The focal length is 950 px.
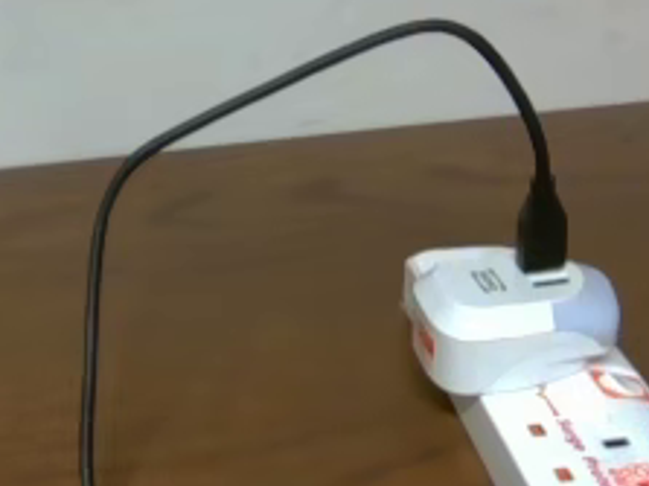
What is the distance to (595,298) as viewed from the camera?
1.157ft

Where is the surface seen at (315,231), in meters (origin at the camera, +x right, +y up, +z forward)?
(-0.007, 0.006, 0.508)

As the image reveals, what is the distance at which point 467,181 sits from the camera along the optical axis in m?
0.552

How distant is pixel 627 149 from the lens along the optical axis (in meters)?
0.591

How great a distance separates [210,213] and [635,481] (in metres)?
0.287

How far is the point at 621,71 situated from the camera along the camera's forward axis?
650mm

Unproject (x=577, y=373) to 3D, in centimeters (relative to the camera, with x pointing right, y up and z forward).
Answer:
(8.7, -4.7, 34.9)

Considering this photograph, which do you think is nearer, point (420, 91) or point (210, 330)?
point (210, 330)

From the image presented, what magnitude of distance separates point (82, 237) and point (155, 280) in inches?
2.65

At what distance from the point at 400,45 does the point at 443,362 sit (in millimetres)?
312

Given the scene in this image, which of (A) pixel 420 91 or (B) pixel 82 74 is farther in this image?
(A) pixel 420 91

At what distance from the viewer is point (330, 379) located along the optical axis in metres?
0.394

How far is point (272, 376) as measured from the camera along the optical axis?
396mm

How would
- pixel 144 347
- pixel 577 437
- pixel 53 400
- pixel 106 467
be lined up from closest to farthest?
pixel 577 437 < pixel 106 467 < pixel 53 400 < pixel 144 347

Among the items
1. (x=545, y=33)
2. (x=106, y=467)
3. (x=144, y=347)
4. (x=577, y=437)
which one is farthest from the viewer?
(x=545, y=33)

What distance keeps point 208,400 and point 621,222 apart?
0.245 metres

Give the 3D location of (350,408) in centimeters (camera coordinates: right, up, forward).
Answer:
(0.9, -6.6, 37.6)

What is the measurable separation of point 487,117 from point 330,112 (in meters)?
0.100

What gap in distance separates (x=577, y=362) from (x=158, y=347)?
0.174 meters

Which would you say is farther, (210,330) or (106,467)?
(210,330)

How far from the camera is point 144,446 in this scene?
35.6 centimetres

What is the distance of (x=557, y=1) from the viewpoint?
0.617 meters

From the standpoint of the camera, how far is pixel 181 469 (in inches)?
13.58
